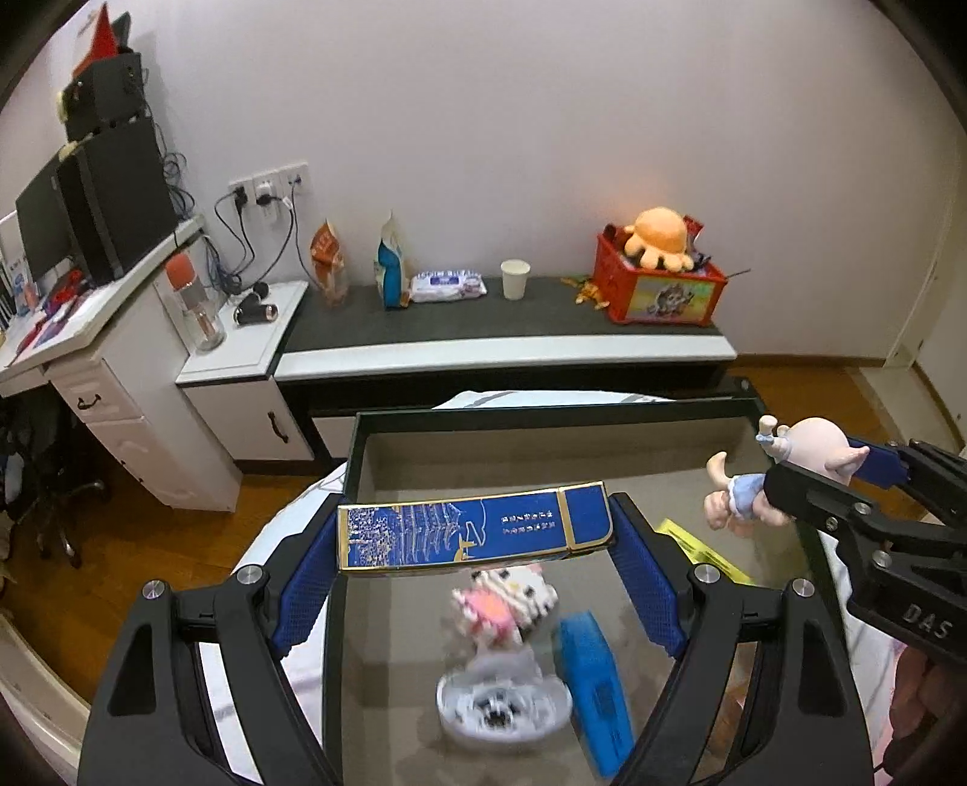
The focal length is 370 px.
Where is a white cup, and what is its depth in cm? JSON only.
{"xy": [515, 271], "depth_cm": 90.3}
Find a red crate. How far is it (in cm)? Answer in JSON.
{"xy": [642, 295], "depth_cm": 83.6}
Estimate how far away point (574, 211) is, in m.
0.900
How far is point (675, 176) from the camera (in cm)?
80.7
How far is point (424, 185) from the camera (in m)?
0.832
